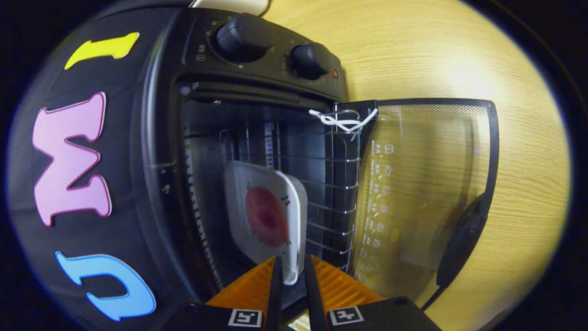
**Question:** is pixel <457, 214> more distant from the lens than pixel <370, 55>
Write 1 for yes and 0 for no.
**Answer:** 0

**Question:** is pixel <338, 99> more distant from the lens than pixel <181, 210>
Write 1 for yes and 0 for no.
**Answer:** 1

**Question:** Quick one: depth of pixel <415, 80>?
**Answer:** approximately 0.151 m

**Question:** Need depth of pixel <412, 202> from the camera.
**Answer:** approximately 0.174 m

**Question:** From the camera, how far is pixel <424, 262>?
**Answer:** approximately 0.163 m

